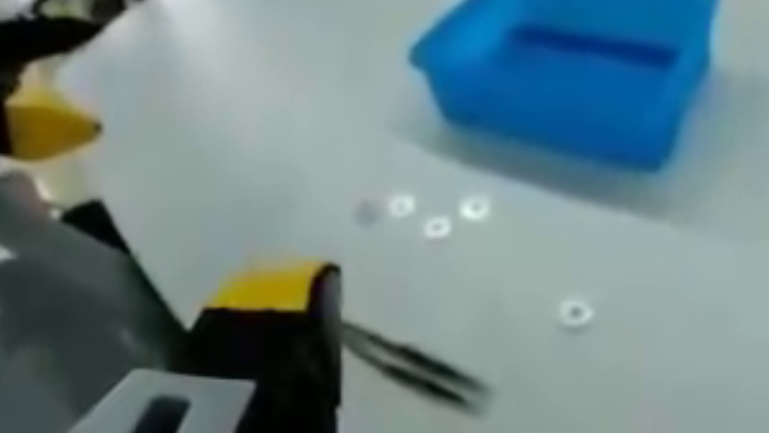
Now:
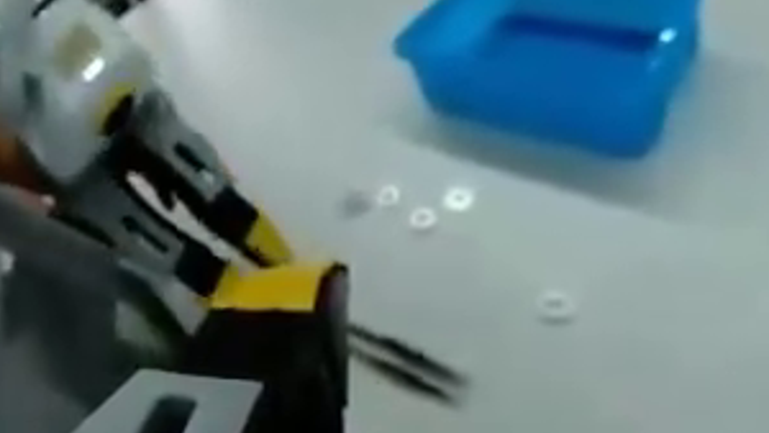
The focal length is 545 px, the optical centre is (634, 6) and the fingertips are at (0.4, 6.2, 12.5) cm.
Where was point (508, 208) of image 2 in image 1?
[525, 218]
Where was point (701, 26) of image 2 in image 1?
[714, 43]
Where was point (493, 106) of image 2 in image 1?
[509, 116]
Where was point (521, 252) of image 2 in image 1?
[538, 262]
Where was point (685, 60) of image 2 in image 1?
[699, 75]
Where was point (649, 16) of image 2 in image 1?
[666, 33]
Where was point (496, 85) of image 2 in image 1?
[511, 96]
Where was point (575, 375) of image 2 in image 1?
[594, 382]
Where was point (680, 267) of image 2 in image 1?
[695, 277]
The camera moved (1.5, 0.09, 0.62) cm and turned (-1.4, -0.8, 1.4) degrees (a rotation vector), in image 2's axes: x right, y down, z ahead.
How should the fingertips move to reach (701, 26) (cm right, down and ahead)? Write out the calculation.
Same point in image 1: (714, 43)
Lens distortion: too large to triangulate
Depth by eye: about 38.1 cm
Right of the camera = (x - centre x) * depth / focal length = (701 - 634) * 38.1 / 545 = 4.7 cm
Down from the camera = (y - centre y) * depth / focal length = (26 - 6) * 38.1 / 545 = 1.4 cm
From the fingertips = (right, down, depth) - fingertips = (4.7, 1.4, 38.1) - (0.4, 6.2, 12.5) = (4.3, -4.8, 25.6) cm
If I closed now, would that point be between the fingertips? no
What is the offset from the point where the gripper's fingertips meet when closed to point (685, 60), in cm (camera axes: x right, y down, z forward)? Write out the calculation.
Same point in image 1: (699, 75)
Lens distortion: small
Corrected for the turn = (699, 75) rotated by (1.4, 0.8, -1.4) degrees = (708, 60)
Shift in x = 708 - 685 = 23 px
Pixels from centre = 708 - 634 = 74 px
Depth = (focal length * move right - pixels from centre * move ahead) / shift = (545 * 1.5 - 74 * 0.62) / 23 = (817.5 - 45.88) / 23 = 771.62 / 23 = 33.5 cm
Right of the camera = (x - centre x) * depth / focal length = (685 - 634) * 33.5 / 545 = 3.1 cm
Down from the camera = (y - centre y) * depth / focal length = (60 - 6) * 33.5 / 545 = 3.3 cm
From the fingertips = (right, down, depth) - fingertips = (3.1, 3.3, 33.5) - (0.4, 6.2, 12.5) = (2.7, -2.9, 21.0) cm
If I closed now, would that point be between the fingertips? no
